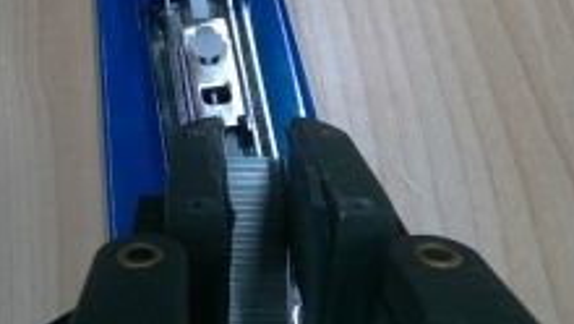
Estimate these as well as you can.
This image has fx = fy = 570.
1. Estimate the real-world distance between the point at (476, 165) and the point at (405, 95). Use cm. A rough figure will do. Just the number.
3
2. Estimate the real-world distance between the point at (79, 37) and the point at (392, 32). Use cm. A rough figure will do. Just the number.
9
3. Estimate the real-world distance between the point at (225, 118) and the point at (139, 74). Use cm. A rough figure will do. Just the number.
3
4. Compare the point at (392, 32) with the point at (139, 74): which one is closer to the camera?
point at (139, 74)
